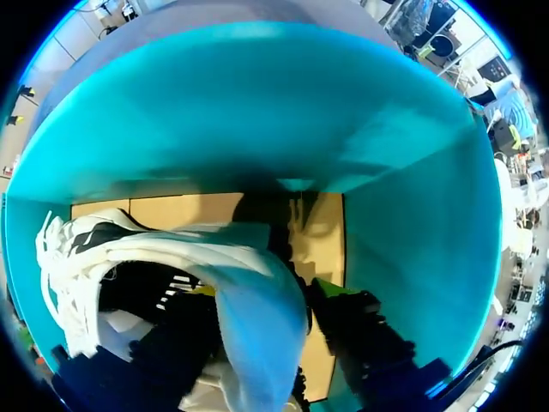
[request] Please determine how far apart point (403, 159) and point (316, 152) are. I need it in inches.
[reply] 1.8 inches
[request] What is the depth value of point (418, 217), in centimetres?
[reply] 6.8 centimetres
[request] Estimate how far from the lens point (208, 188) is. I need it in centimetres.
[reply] 13.2 centimetres
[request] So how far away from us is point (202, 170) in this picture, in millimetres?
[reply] 91 millimetres
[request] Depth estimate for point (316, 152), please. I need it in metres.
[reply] 0.073 metres
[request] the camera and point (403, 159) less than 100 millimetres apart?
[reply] Yes
